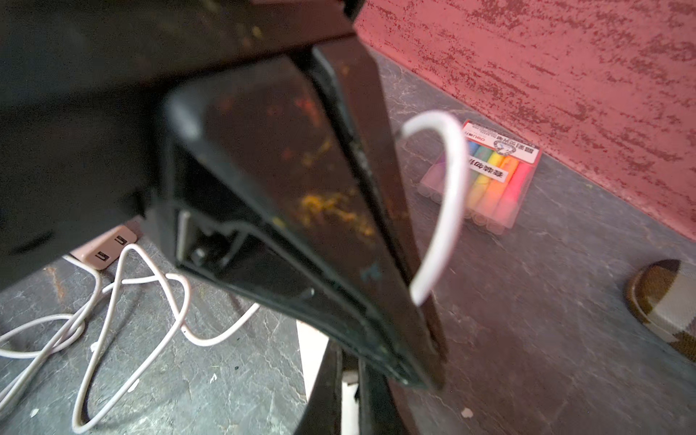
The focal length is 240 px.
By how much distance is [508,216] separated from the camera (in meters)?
0.240

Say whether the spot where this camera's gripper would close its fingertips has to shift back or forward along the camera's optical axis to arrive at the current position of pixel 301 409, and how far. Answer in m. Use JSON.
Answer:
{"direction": "forward", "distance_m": 0.075}

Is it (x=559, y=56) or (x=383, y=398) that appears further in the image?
(x=559, y=56)

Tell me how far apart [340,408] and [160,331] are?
0.682ft

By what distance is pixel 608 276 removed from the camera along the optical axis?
220 mm

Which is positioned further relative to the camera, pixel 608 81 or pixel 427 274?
pixel 608 81

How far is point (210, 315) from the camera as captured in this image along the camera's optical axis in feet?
0.678

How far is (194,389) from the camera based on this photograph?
177mm

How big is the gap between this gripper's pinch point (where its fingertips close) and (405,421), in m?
0.115

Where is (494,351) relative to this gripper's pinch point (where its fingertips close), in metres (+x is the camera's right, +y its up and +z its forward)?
(0.116, -0.049, 0.093)

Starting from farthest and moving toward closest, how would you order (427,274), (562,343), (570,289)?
(570,289) → (562,343) → (427,274)

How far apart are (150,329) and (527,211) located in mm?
374

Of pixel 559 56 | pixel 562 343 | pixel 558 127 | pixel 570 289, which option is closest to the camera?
pixel 562 343

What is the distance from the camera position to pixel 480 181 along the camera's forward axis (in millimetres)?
267

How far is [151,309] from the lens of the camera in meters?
0.210

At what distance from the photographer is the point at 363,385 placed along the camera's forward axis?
0.231 feet

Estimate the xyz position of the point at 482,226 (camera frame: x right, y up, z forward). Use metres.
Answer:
(0.143, -0.013, 0.251)

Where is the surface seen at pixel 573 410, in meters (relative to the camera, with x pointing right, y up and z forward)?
(0.158, -0.126, 0.167)

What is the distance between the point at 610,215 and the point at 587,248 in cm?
6.0

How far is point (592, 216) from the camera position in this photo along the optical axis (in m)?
0.256

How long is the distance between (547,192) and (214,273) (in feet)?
1.118

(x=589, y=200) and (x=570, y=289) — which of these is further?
(x=589, y=200)

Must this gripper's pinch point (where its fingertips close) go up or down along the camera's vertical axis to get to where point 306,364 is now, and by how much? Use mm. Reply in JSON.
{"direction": "down", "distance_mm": 43}

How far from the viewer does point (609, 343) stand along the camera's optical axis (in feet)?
0.623

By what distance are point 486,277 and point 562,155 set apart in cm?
22.9

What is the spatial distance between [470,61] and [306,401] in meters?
0.452

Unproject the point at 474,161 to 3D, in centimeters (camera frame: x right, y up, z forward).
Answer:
(15.1, 5.5, 28.2)
